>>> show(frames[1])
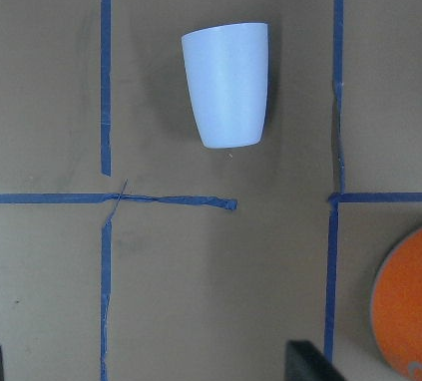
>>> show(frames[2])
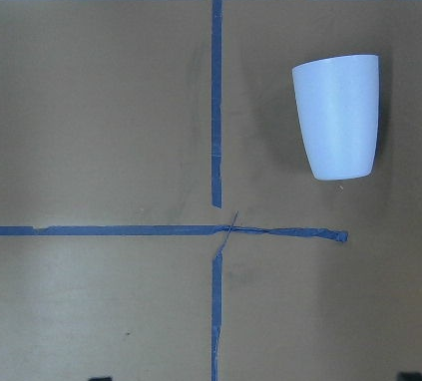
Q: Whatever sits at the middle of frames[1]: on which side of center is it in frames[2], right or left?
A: Right.
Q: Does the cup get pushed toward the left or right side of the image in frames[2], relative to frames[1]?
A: Right.
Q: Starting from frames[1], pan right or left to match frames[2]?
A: Left.
